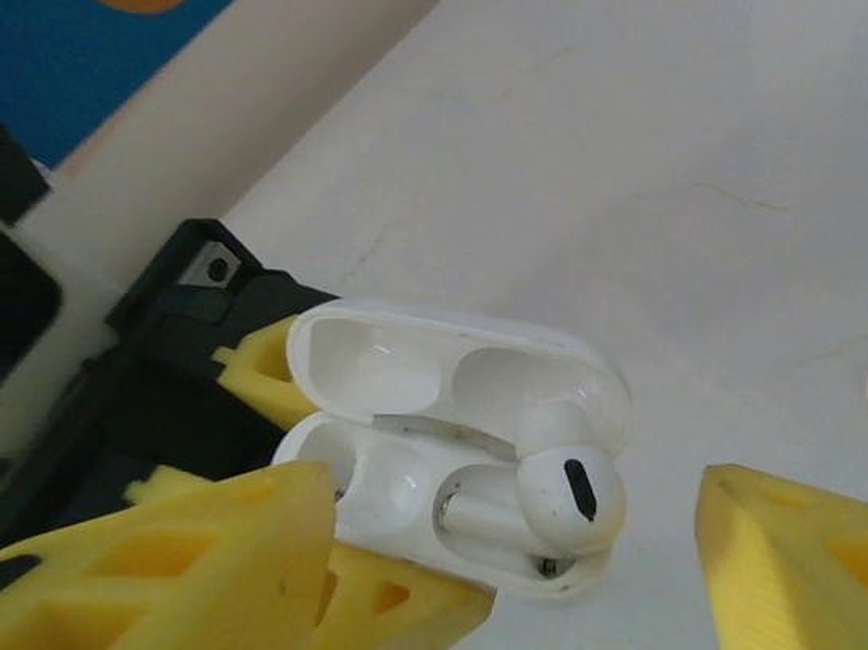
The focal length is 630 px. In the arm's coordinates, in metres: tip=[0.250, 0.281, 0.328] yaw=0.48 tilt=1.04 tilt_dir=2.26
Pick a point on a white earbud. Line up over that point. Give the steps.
White earbud: at (566, 499)
Spot straight below the gripper: (515, 492)
Error right in the picture ≈ 0.008 m
Error up in the picture ≈ -0.001 m
Picture right, in the arm's axes = (cos(yaw), sin(yaw)) = (cos(0.48), sin(0.48)) = (0.887, 0.462)
Picture up, in the arm's axes = (-sin(yaw), cos(yaw)) = (-0.462, 0.887)
Move = error right × picture right + error up × picture up = 0.008 × (0.887, 0.462) + (-0.001) × (-0.462, 0.887) = (0.008, 0.003) m
New position = tip + move = (0.250, 0.281) + (0.008, 0.003) = (0.258, 0.284) m
Length of the move = √(0.008² + 0.003²) = 0.009 m
Lined up before the move (within 0.02 m)? 0.009 < 0.02, so yes
